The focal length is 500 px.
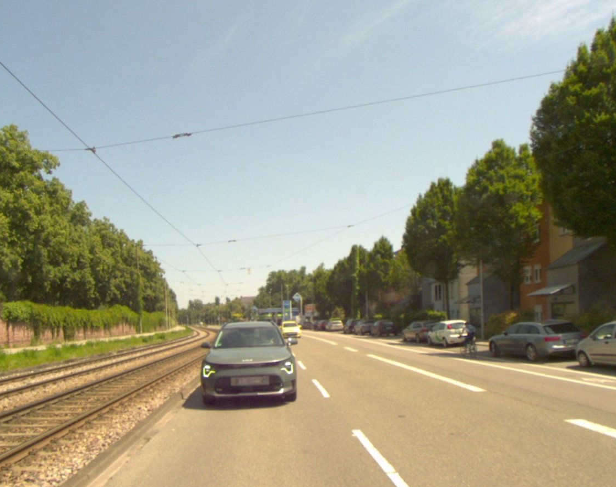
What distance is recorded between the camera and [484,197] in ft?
105

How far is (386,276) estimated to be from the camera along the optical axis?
198 ft

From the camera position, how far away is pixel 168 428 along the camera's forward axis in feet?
24.9

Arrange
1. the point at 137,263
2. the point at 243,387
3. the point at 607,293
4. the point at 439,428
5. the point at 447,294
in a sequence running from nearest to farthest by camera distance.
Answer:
the point at 439,428 < the point at 243,387 < the point at 607,293 < the point at 447,294 < the point at 137,263

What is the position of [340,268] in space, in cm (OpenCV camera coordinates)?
(423, 401, 7355)

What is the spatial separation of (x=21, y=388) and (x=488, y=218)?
26.9m

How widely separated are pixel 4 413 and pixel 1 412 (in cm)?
22

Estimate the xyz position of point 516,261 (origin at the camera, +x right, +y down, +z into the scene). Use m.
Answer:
(12.84, 1.42, 33.19)

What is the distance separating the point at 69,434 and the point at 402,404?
5.86m

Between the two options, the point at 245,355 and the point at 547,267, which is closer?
the point at 245,355

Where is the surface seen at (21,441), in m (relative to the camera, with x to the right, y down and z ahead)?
(-4.47, 3.05, 7.01)

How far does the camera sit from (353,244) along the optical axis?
71.7 metres

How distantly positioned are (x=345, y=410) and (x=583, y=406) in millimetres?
4181

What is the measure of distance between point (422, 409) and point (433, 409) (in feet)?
0.61

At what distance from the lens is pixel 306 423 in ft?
25.5

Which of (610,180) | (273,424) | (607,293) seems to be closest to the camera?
(273,424)

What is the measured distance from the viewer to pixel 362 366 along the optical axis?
16872mm

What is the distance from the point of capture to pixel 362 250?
7262 cm

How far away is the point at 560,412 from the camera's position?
842 centimetres

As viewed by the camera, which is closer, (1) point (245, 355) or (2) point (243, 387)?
(2) point (243, 387)

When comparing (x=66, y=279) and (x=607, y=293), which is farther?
(x=66, y=279)

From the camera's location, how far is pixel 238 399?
8.65 m

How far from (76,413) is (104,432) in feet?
7.53
